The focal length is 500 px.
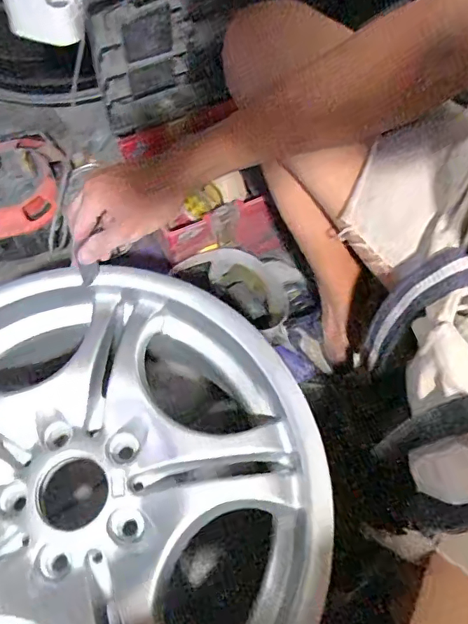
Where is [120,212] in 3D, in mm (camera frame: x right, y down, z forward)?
(-106, -92, 448)

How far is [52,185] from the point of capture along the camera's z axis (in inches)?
29.14

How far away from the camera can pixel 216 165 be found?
1.456 feet

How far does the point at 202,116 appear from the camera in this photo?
2.480 feet

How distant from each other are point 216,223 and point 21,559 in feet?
1.48

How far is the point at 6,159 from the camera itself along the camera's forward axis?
30.06 inches

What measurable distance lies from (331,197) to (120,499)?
0.35m

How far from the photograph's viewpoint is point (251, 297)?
29.21 inches

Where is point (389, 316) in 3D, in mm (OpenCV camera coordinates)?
(138, 3, 474)

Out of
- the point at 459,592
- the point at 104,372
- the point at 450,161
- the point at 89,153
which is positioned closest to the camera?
the point at 459,592

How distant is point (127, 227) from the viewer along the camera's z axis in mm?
455

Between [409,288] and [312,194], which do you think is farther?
[312,194]

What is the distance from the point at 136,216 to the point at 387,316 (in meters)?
0.25

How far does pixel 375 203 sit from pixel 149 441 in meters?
0.31

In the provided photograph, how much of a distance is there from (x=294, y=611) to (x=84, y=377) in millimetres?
286

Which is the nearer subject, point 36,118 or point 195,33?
point 195,33

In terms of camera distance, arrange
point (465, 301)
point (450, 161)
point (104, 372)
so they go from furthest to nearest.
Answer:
point (104, 372) > point (450, 161) > point (465, 301)

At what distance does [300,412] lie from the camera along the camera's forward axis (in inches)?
19.55

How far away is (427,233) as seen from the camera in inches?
18.57

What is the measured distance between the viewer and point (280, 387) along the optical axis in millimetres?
512

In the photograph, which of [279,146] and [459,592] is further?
[279,146]

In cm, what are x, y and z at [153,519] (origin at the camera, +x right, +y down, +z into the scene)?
(-7.3, 18.1, 44.4)

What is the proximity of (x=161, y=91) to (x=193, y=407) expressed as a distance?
0.46 metres
